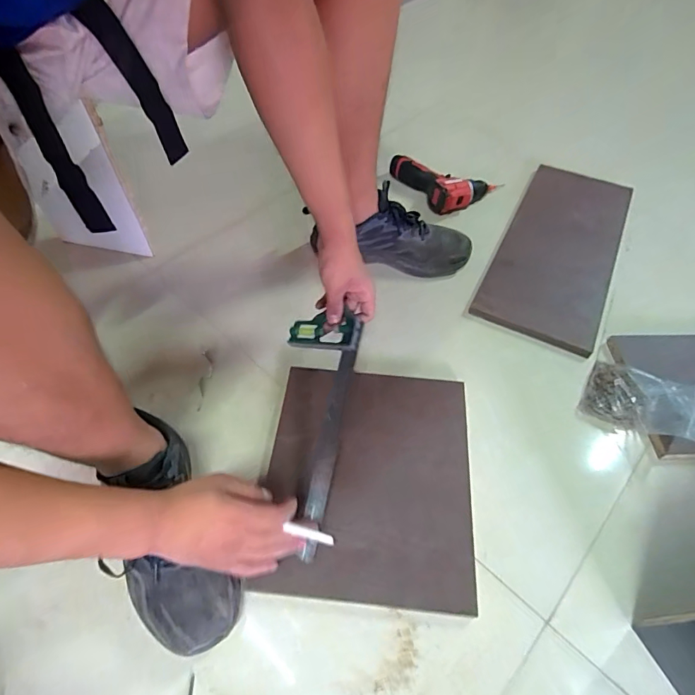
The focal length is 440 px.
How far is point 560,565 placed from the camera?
0.527 meters

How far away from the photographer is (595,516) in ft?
1.859

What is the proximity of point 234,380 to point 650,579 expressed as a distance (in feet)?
1.958

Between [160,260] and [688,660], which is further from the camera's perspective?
[160,260]

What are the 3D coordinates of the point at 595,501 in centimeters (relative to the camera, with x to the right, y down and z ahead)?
(32.9, 20.4, 57.8)

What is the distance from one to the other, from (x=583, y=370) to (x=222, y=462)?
55.9 cm

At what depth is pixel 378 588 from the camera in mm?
513

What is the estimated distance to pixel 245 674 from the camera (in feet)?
1.504

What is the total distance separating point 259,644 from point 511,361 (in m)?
0.512

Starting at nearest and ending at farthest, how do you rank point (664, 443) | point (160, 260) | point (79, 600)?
point (79, 600), point (664, 443), point (160, 260)

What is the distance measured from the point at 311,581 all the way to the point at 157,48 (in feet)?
2.054

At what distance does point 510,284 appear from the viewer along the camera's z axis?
2.571ft

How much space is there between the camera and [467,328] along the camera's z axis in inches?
28.80

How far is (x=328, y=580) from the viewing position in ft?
1.698

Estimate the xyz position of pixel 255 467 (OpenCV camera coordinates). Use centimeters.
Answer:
(-12.5, 16.3, 59.2)

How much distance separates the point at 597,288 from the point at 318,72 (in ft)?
1.942

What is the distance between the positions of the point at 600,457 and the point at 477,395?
0.184 metres

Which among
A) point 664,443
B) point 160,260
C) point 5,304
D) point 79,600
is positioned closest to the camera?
point 5,304

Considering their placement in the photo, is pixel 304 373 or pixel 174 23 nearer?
pixel 174 23

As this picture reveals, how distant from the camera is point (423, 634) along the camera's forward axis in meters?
0.479

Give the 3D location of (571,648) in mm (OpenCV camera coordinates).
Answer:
(243, 327, 473)

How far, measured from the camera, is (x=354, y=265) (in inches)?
22.49

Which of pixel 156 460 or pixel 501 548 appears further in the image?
pixel 501 548
